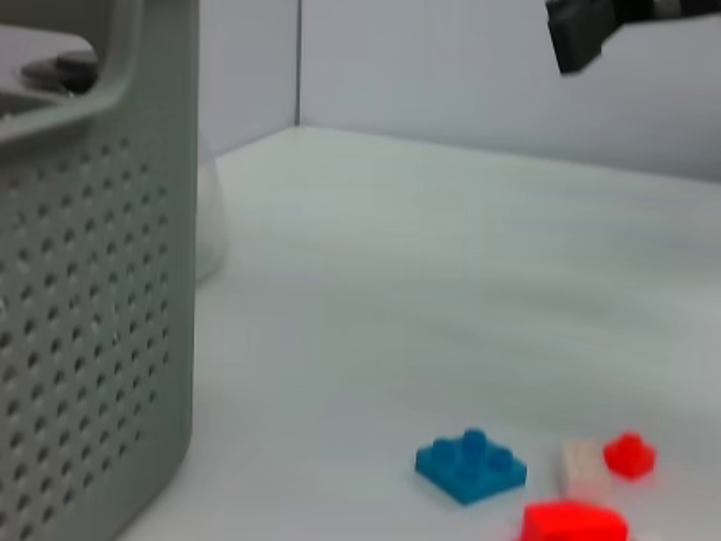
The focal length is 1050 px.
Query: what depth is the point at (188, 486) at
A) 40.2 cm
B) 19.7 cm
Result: A
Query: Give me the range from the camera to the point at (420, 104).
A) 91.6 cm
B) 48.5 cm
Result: A
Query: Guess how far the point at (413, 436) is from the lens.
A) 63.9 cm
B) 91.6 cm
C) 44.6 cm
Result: C
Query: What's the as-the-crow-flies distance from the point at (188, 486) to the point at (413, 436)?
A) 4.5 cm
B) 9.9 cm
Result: B
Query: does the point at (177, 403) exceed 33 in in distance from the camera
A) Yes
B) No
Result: B
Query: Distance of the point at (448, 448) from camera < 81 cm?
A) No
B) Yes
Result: B
